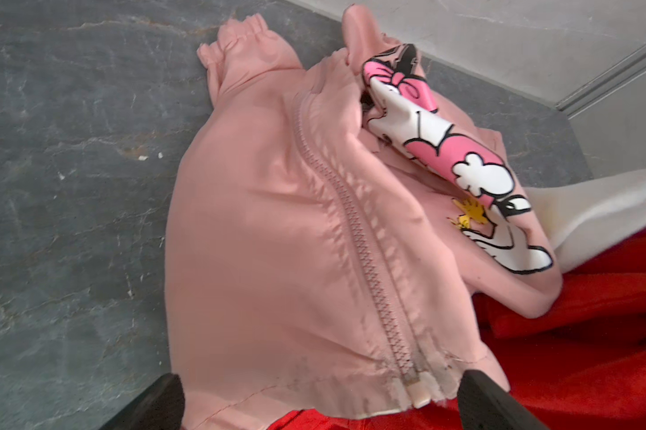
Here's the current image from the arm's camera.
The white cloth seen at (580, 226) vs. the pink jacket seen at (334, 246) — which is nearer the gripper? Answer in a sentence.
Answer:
The pink jacket is the closer one.
